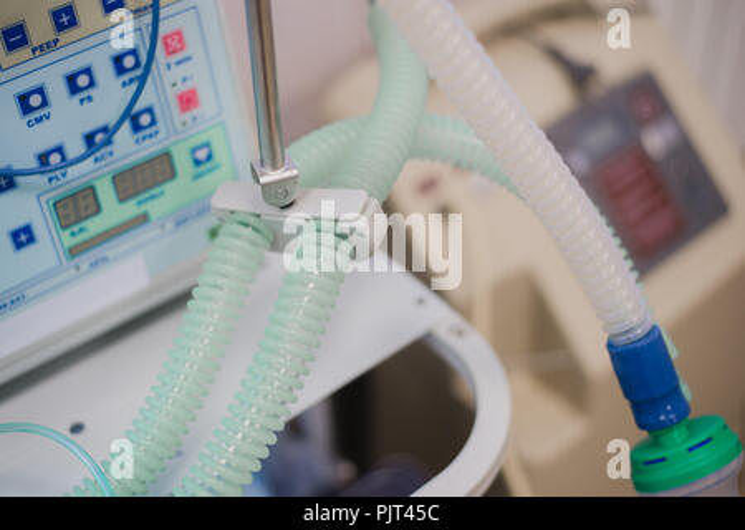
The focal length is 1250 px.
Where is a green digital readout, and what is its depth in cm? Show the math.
Position in the image: (144, 176)
Opposite edges: (116, 191), (173, 161)
Size in the image = √((173 − 116)² + (191 − 161)²) = 64 px
Real size ≈ 3.9 cm
Depth = focal length × real size / size in the image = 1250 × 3.9 / 64 = 76.2 cm
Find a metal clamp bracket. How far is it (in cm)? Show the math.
Position in the image: (308, 207)
Opposite edges: (212, 199), (386, 226)
Size in the image = √((386 − 212)² + (226 − 199)²) = 176 px
Real size ≈ 9.5 cm
Depth = focal length × real size / size in the image = 1250 × 9.5 / 176 = 67.5 cm
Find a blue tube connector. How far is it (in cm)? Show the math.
Position in the image: (649, 381)
Opposite edges: (634, 342), (668, 426)
Size in the image = √((668 − 634)² + (426 − 342)²) = 91 px
Real size ≈ 5.2 cm
Depth = focal length × real size / size in the image = 1250 × 5.2 / 91 = 71.4 cm
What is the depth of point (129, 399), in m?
0.764
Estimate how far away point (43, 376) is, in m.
0.786
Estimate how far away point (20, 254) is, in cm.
72.7
